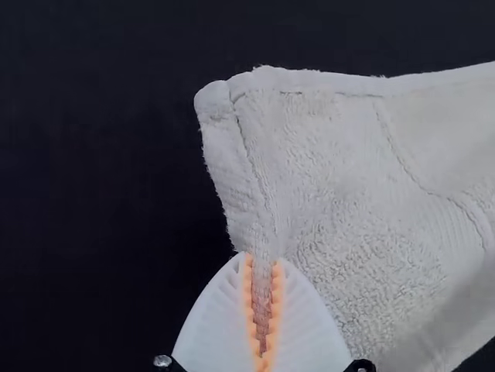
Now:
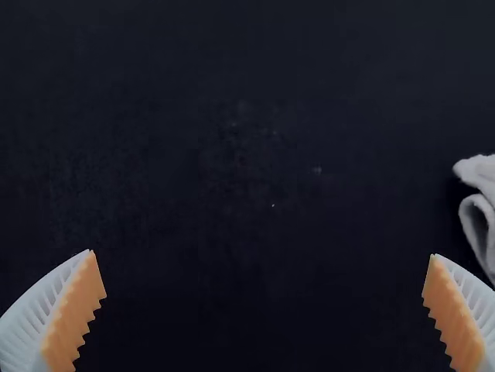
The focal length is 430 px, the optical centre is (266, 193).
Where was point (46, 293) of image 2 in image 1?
on the gripper
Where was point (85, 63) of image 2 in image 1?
out of view
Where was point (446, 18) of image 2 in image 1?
out of view
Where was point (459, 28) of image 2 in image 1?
out of view
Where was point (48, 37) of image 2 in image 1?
out of view
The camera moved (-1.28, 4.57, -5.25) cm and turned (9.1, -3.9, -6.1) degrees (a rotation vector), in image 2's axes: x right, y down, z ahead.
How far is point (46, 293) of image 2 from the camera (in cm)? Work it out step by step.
Match in image 1: it moves with the camera, so can't triangulate
Depth by eye: about 9.9 cm
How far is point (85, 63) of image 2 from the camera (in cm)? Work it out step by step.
Match in image 1: out of view, so can't triangulate
Depth by eye: about 24.7 cm
